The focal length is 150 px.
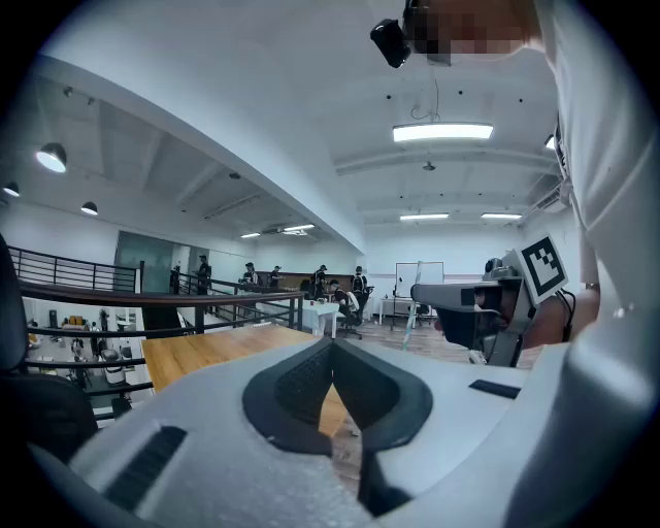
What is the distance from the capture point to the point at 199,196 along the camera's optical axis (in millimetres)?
3957

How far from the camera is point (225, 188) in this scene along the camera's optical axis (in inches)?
146.36

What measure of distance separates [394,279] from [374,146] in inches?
155.90

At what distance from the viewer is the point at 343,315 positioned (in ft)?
10.010

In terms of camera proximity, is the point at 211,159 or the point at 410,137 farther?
the point at 211,159

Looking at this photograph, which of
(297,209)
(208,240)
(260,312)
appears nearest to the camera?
(297,209)

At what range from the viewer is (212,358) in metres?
0.588

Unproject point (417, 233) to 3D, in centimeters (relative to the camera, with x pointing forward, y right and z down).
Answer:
(491.0, 294.0, -99.6)

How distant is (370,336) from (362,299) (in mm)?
890

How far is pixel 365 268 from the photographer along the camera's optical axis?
5383 millimetres

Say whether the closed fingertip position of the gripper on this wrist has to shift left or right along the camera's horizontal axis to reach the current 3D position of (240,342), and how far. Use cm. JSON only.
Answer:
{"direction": "left", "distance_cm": 57.7}

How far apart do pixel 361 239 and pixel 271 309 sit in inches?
137.79

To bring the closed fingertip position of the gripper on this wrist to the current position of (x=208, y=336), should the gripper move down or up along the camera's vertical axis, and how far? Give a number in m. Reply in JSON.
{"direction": "down", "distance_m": 0.430}

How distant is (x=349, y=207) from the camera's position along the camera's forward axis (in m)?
3.849

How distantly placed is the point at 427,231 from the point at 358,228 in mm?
2470

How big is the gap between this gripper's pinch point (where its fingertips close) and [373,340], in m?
3.394

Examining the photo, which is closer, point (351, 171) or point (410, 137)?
point (410, 137)

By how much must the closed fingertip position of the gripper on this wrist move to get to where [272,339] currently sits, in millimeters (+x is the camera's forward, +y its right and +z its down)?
(866, -416, 485)

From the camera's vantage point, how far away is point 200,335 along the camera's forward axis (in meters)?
0.776

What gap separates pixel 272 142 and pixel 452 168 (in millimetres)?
3510

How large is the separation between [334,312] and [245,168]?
100.65 inches

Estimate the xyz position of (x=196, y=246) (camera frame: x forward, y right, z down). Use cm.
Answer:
(508.4, -543.1, -62.4)

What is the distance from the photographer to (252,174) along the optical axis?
1352 mm

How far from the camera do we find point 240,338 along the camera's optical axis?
894 millimetres

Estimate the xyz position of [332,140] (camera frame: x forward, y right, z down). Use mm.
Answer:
(2419, 18, -2231)

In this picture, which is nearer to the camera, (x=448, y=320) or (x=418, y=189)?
(x=448, y=320)

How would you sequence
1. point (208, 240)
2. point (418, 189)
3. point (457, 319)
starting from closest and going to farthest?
point (457, 319)
point (418, 189)
point (208, 240)
